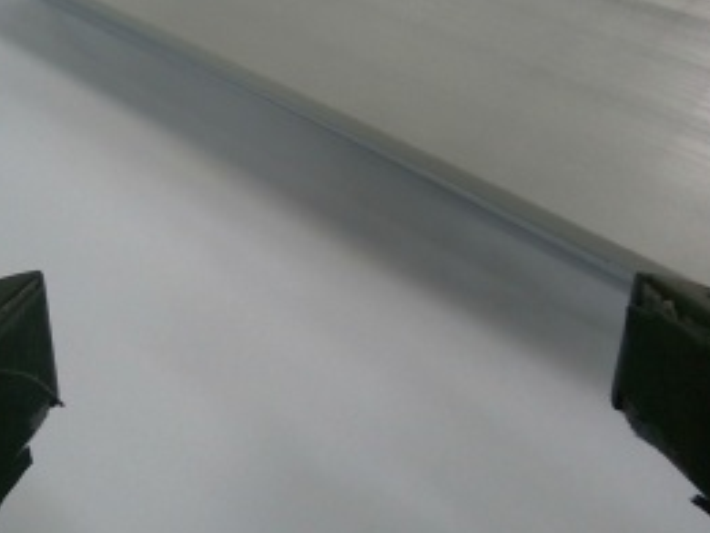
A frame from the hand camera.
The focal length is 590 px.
Could you check which is nearer to the camera, pixel (x=94, y=460) or pixel (x=394, y=135)?
Answer:
It looks like pixel (x=94, y=460) is nearer.
What's the z-distance of pixel (x=430, y=438) from the camera? Use m. Round it.
Answer:
It's about 0.19 m away.
Could you estimate how far pixel (x=604, y=528) is from the camera? Use m. Round it.
Answer:
0.18 m.
dist pixel (x=604, y=528) to pixel (x=394, y=135)? Use m. Round it.
Answer:
Around 0.15 m.
Which is at less depth: pixel (x=36, y=206) or pixel (x=307, y=405)?
Answer:
Pixel (x=307, y=405), it seems.
Where along the depth axis is pixel (x=572, y=258), counting from the camera? Use m. Round it.
Answer:
The camera is 0.22 m from pixel (x=572, y=258).
